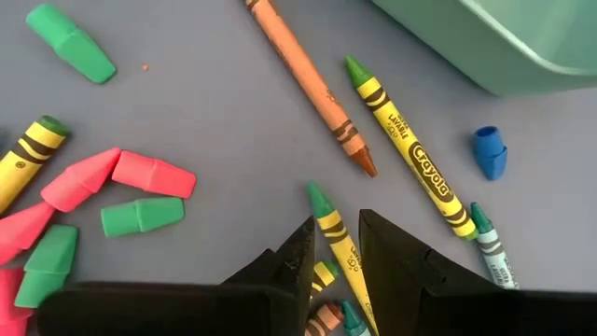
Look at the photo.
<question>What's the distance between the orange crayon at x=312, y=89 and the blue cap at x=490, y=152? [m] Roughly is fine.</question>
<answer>around 0.08 m</answer>
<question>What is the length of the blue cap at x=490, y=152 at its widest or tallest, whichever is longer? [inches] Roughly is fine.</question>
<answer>around 1 in</answer>
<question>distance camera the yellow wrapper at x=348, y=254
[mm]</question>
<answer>around 117 mm</answer>
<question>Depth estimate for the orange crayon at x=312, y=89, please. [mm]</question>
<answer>around 115 mm</answer>
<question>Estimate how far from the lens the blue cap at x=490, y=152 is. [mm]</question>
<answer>around 129 mm</answer>
